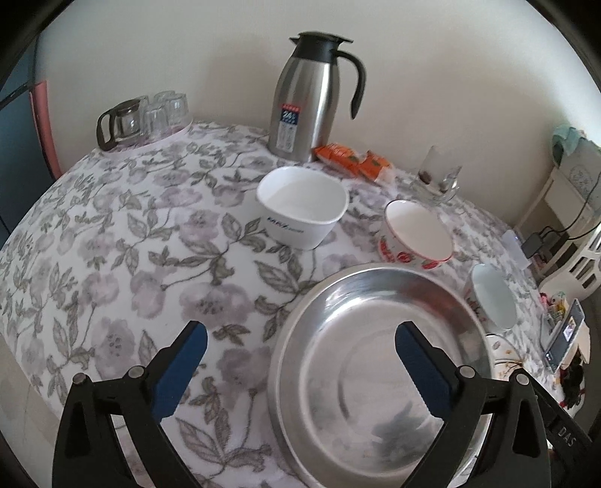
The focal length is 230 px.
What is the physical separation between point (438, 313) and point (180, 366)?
0.249 m

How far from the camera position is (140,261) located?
0.241 m

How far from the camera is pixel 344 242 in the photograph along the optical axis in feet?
1.046

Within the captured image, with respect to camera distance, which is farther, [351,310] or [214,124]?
[214,124]

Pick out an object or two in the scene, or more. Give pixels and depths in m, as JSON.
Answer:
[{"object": "floral tablecloth", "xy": [113, 244], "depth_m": 0.245}, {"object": "steel flask", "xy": [306, 98], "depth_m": 0.342}]

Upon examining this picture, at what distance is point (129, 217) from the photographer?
0.910ft

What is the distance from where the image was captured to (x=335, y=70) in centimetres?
31.7

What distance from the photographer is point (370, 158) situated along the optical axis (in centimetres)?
42.3

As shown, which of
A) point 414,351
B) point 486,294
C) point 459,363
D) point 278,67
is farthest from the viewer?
point 278,67

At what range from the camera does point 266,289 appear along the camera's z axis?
253 mm

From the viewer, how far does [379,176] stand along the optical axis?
0.411 m

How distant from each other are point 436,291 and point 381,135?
0.450 metres

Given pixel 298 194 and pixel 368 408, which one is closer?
pixel 368 408

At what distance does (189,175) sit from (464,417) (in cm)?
44.5

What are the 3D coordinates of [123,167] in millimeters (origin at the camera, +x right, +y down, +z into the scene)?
(-371, -192, 353)

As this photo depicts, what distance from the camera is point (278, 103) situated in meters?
0.361

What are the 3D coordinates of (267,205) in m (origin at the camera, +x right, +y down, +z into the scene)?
(-0.035, -0.058, 0.248)

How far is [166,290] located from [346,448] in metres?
0.242
